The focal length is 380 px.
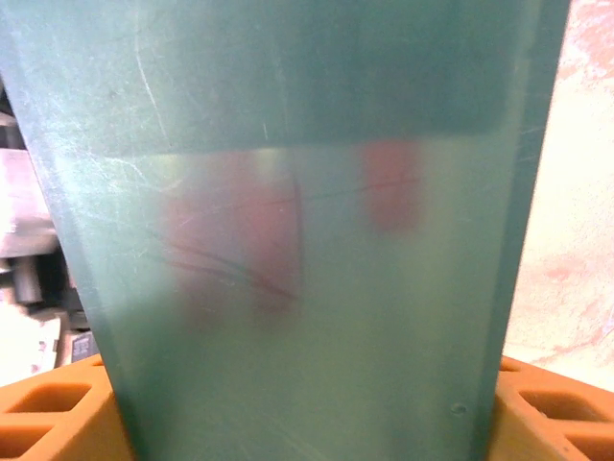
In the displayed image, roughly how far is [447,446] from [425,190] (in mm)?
46

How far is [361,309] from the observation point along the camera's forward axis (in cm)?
6.4

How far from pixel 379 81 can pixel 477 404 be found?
5.5 centimetres

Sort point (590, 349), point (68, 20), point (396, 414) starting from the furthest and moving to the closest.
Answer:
point (590, 349) → point (396, 414) → point (68, 20)

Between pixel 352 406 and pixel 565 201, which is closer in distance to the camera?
pixel 352 406

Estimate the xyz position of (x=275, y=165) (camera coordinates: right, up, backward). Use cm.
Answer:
(-0.4, 0.9, -5.7)

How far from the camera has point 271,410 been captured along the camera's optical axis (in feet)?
0.23

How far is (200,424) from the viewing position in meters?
0.07

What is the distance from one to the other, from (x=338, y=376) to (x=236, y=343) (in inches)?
0.77

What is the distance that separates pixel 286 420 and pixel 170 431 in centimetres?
2.2

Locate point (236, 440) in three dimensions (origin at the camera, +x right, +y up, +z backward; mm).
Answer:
(-13, -41, -73)

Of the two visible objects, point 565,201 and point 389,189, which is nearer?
point 389,189

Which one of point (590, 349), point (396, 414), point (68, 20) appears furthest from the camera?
point (590, 349)

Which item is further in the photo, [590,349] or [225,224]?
[590,349]

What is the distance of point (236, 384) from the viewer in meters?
0.07

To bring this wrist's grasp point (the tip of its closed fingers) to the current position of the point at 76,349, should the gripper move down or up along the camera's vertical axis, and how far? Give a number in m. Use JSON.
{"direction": "down", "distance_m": 0.120}

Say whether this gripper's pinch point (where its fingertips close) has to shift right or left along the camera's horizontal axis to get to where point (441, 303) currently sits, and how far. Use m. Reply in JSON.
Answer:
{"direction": "right", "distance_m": 0.022}

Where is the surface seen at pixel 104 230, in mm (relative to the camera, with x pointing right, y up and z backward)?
(-32, 0, -60)

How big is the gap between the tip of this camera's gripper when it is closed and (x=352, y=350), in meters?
0.03

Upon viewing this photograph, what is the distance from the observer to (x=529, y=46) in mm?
50

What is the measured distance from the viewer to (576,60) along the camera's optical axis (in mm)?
221

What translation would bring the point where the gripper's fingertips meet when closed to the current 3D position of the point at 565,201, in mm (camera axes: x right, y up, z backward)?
(145, 49, -115)

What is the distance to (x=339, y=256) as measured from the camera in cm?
6.1

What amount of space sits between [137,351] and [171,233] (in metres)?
0.02

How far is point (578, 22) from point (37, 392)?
30.5cm

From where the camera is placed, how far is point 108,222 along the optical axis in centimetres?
6.0

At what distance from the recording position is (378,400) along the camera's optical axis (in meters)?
0.07
